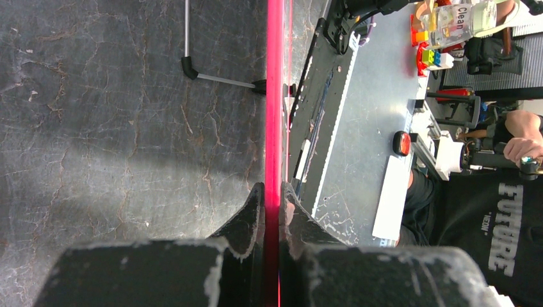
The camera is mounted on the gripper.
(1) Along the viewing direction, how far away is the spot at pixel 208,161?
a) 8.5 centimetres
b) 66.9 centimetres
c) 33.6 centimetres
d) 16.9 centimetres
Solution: c
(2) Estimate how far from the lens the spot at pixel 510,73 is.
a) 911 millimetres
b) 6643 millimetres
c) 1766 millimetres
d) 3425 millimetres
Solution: d
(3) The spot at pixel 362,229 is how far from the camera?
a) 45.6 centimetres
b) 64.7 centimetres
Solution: b
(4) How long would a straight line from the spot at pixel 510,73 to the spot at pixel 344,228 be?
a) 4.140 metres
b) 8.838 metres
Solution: a
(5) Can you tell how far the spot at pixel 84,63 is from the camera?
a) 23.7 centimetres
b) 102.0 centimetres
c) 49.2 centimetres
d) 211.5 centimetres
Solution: a
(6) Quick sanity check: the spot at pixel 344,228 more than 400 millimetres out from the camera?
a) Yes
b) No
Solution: a
